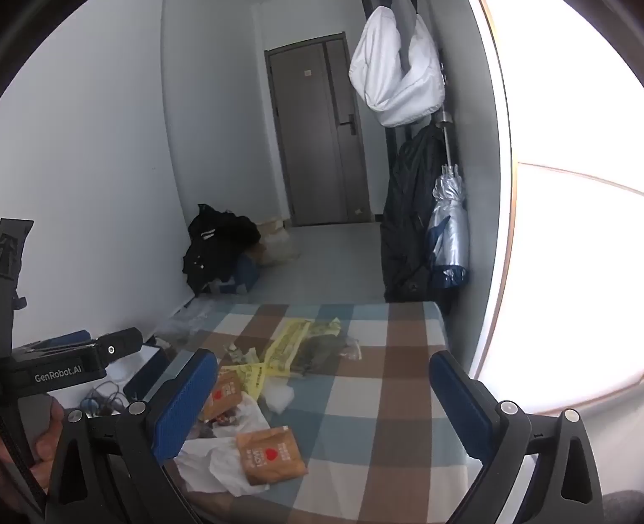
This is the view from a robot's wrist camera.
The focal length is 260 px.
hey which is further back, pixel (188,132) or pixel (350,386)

Pixel (188,132).

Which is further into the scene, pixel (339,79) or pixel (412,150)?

Pixel (339,79), by depth.

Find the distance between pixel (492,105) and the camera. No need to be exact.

Close to 23 cm.

